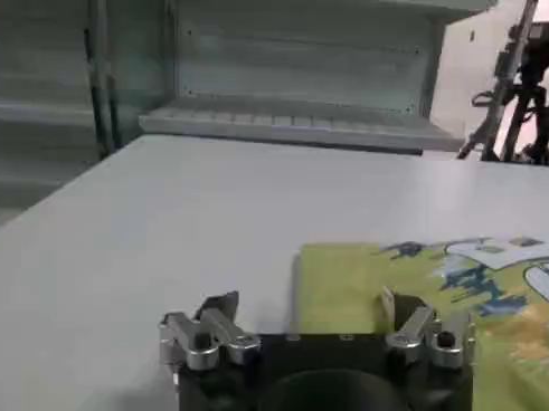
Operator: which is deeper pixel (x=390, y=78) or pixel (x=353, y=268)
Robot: Pixel (x=390, y=78).
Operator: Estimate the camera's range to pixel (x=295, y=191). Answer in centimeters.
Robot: Roughly 42.9 centimeters.
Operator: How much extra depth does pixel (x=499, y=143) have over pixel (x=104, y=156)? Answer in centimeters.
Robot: Roughly 25.9 centimeters.
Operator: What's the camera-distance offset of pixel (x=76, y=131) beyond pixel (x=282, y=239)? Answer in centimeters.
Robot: Roughly 99.8 centimeters.
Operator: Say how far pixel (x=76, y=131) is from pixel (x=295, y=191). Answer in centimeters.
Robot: Roughly 117.3 centimeters.
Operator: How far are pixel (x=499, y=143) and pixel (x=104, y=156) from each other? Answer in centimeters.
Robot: Roughly 121.3 centimeters.
